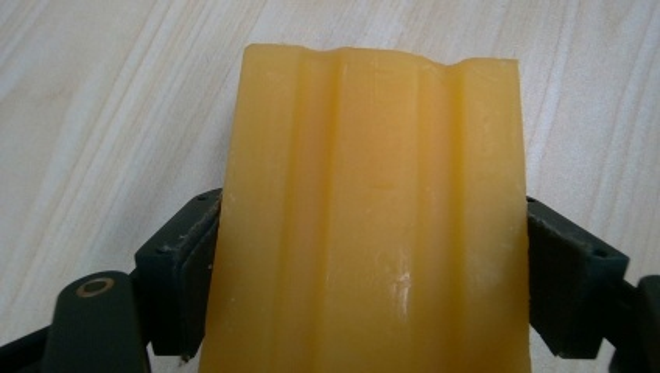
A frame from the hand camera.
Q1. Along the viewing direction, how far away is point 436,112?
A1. About 8.5 cm.

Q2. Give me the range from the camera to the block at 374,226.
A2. About 6.8 cm.

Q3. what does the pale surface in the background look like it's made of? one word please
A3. wood

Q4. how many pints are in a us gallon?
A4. there are 8 pints in a us gallon.

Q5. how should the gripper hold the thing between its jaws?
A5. firmly by its two sides

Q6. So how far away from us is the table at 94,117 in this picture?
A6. About 11.8 cm.

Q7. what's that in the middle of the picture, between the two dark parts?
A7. it's a yellowish-orange block with grooves running along it.

